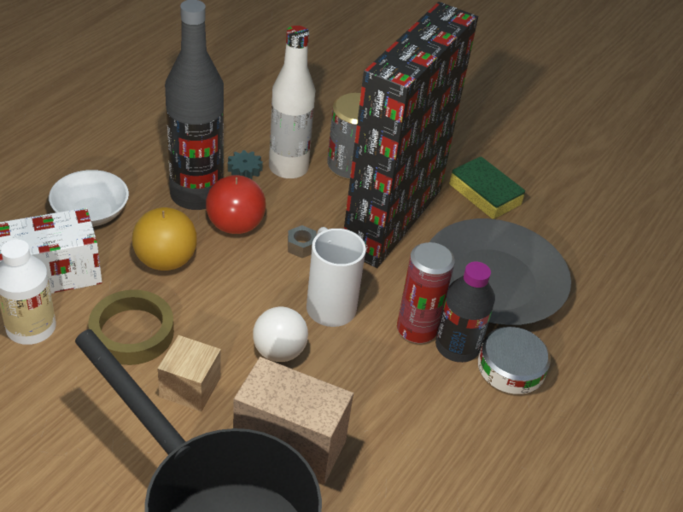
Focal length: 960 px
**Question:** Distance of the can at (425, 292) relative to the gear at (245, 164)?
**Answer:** 0.40 m

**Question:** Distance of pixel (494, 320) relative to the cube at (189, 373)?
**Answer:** 0.40 m

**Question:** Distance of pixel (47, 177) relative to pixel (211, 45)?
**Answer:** 0.42 m

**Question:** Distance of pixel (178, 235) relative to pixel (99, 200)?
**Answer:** 0.19 m

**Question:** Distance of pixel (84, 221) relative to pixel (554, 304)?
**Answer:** 0.61 m

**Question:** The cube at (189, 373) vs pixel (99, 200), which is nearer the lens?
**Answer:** The cube at (189, 373)

